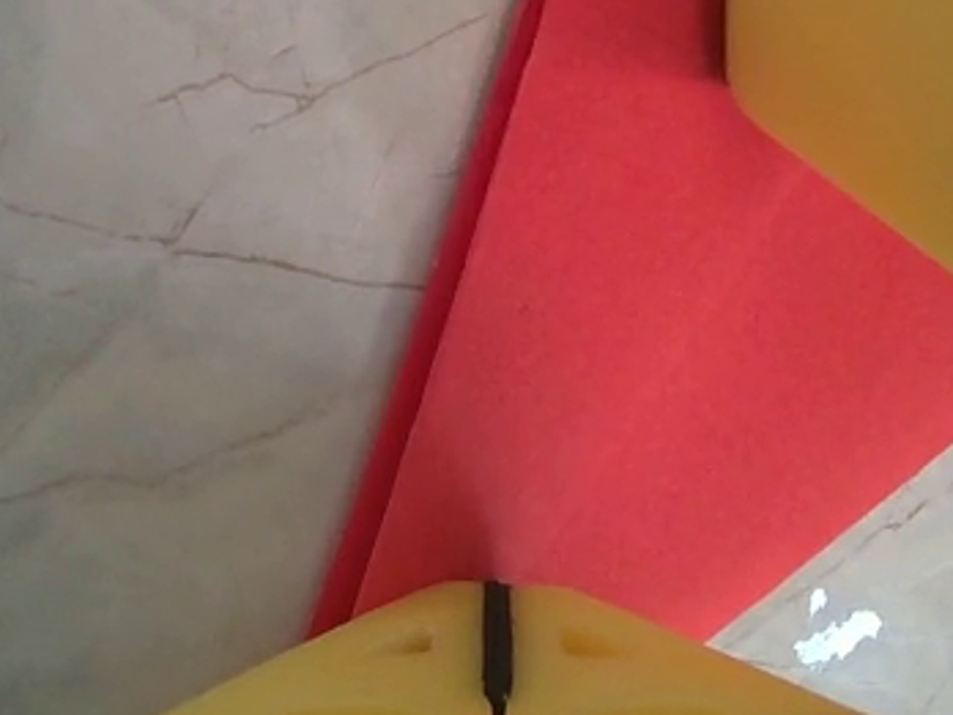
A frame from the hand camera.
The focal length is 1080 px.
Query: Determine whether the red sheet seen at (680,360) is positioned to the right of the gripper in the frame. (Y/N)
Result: Y.
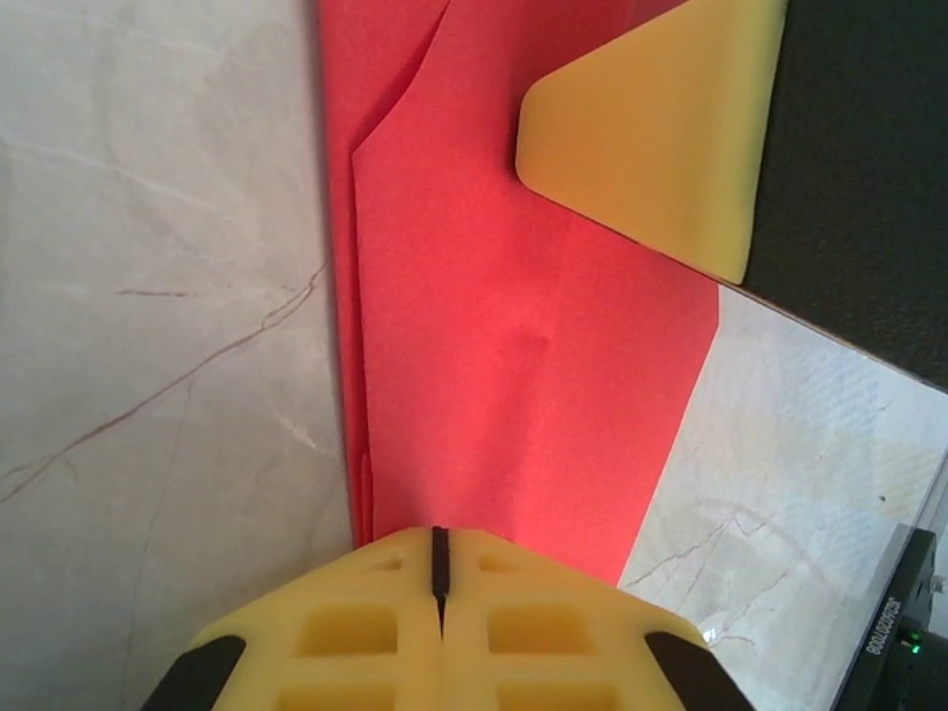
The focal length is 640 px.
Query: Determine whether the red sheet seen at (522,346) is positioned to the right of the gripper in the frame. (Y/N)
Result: Y.
